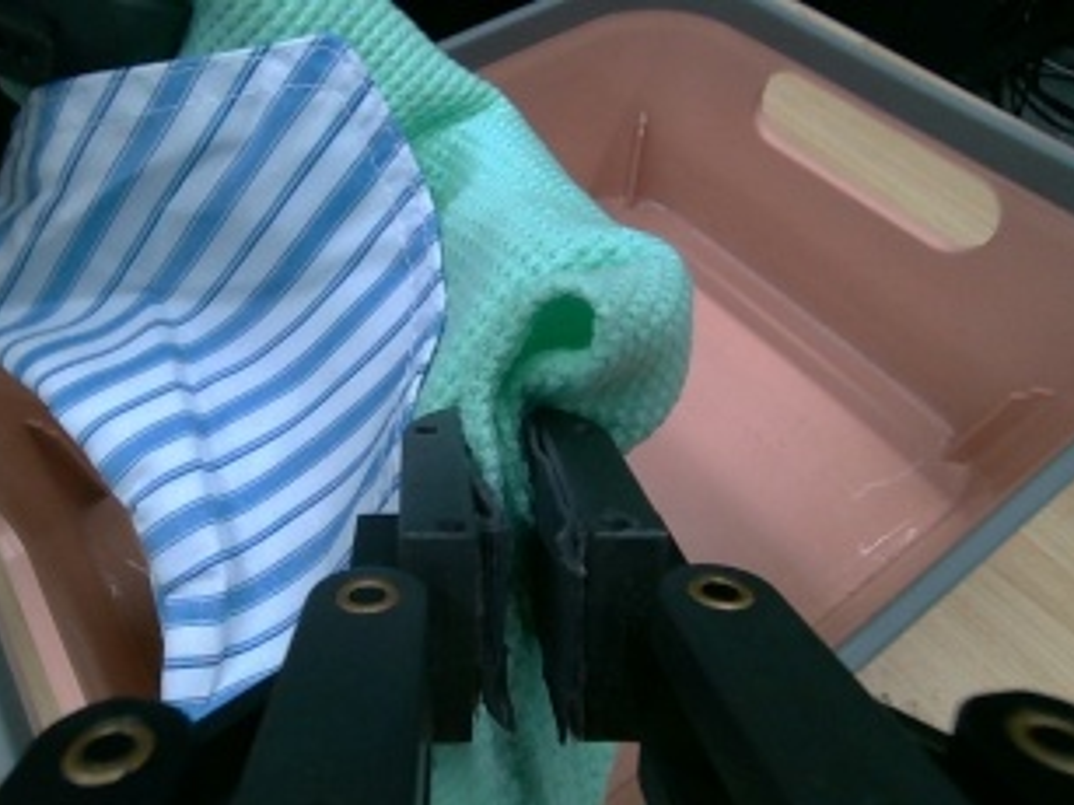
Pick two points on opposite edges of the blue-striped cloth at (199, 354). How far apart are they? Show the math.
Real size ≈ 6.4 cm
Endpoints: (72, 431), (436, 214)
Size in the image = √((436 − 72)² + (431 − 214)²) = 424 px
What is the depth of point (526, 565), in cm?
9.0
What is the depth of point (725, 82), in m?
0.26
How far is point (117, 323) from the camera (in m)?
0.13
